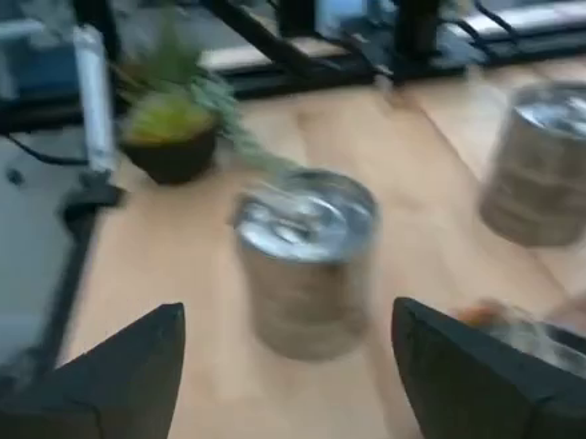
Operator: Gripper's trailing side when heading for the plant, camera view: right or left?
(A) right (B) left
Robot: A
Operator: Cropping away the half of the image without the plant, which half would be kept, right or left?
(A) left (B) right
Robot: A
